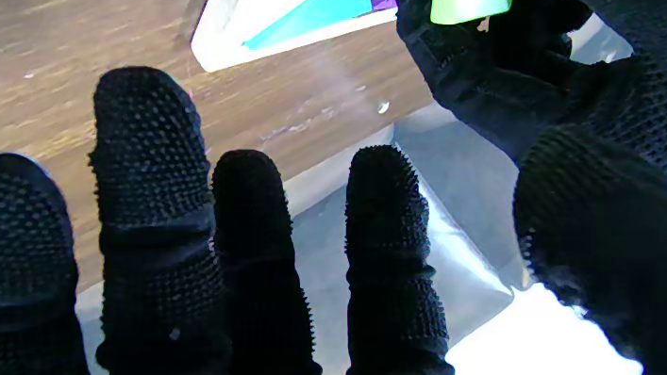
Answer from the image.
> Camera distance of the surface at column 490, row 209? Roughly is fine. Don't use digits.
Fifty-eight centimetres.
> Which sits in front relative to the camera, the surface at column 541, row 203 or the surface at column 382, row 32?
The surface at column 541, row 203.
> Estimate the real-world distance between the surface at column 541, row 203 and the surface at column 490, row 209. Roughly is fine. Don't use digits.
Fifty-two centimetres.
> Distance from camera to the surface at column 35, row 303: does it exceed 10 centimetres?
Nope.
